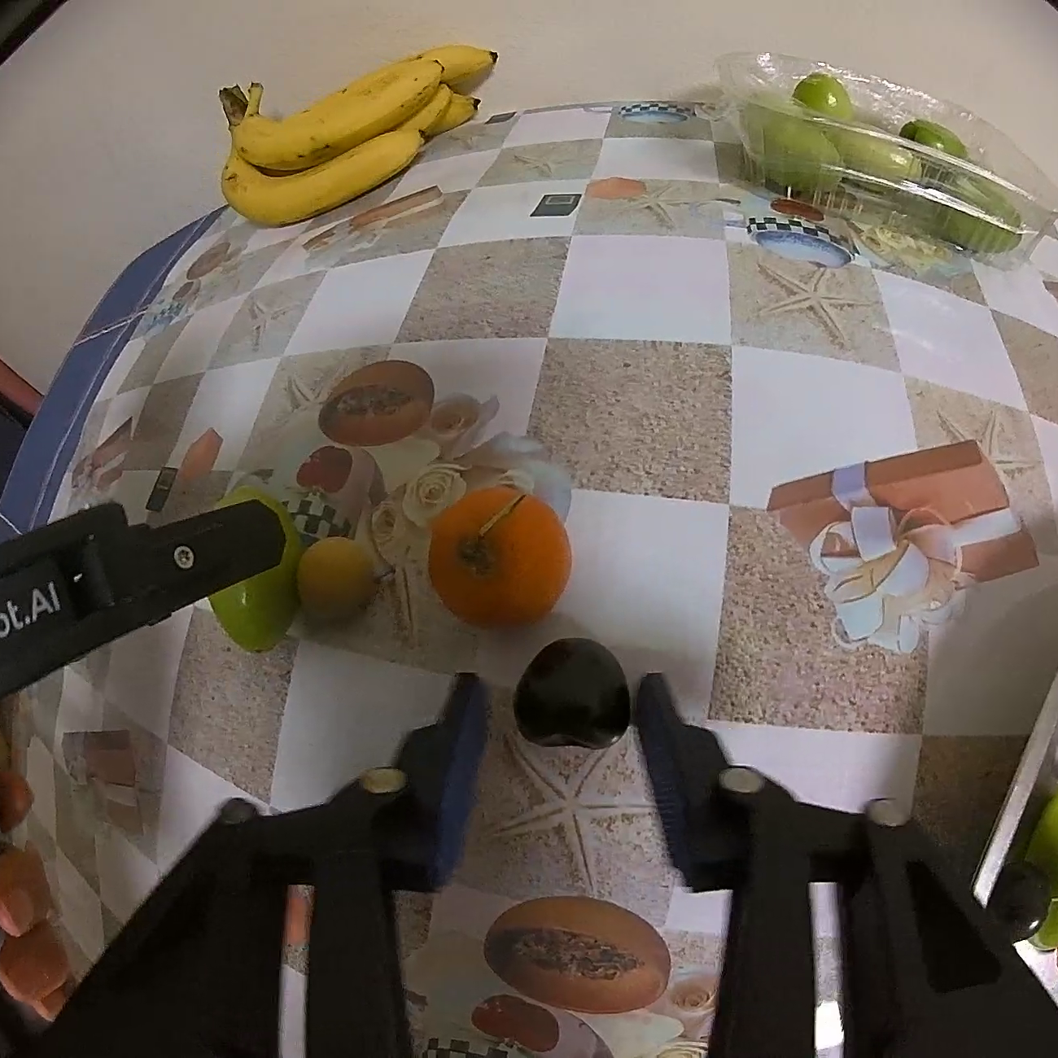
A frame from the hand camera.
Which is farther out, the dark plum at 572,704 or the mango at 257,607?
the mango
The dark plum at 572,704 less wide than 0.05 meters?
yes
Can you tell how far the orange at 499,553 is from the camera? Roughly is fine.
0.12 meters
